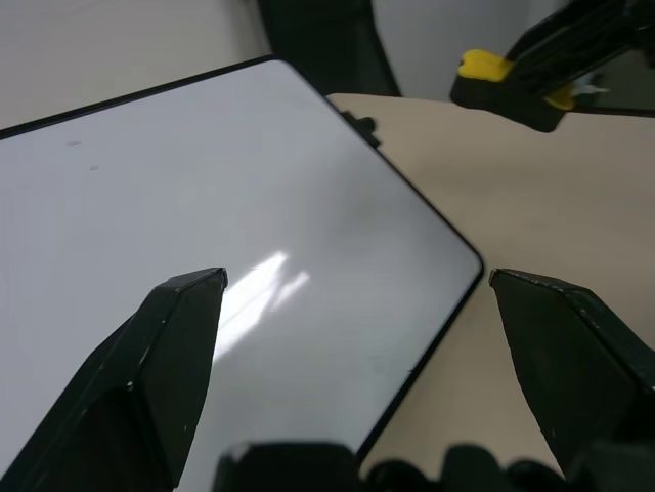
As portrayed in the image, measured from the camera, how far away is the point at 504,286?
0.324ft

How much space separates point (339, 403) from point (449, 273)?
0.109 meters

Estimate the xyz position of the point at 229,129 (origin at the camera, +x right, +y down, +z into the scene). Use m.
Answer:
(-0.053, -0.064, 0.219)

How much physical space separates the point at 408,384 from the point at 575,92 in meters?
0.173

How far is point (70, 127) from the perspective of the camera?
0.181 metres

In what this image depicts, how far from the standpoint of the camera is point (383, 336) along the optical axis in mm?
191

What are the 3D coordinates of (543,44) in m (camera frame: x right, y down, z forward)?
(0.105, -0.099, 0.194)

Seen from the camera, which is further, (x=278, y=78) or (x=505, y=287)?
(x=278, y=78)

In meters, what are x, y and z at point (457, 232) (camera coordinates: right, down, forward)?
(0.083, -0.010, 0.257)

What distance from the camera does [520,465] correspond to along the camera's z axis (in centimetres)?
5.6

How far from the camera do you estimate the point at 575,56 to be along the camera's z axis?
18.8 cm

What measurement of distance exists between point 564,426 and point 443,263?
0.169 metres

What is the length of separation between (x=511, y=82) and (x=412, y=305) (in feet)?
0.426

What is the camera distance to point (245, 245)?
7.32 inches

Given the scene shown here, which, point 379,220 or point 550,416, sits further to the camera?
point 379,220

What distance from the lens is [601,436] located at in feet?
0.213

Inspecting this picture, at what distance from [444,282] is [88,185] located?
18.5 cm

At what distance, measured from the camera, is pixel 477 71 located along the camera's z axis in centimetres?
22.4

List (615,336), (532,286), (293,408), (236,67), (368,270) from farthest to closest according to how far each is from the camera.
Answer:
(236,67)
(368,270)
(293,408)
(532,286)
(615,336)

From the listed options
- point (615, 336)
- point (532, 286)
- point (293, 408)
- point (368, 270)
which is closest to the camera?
point (615, 336)

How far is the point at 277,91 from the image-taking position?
25.2 centimetres

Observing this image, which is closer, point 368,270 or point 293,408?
point 293,408
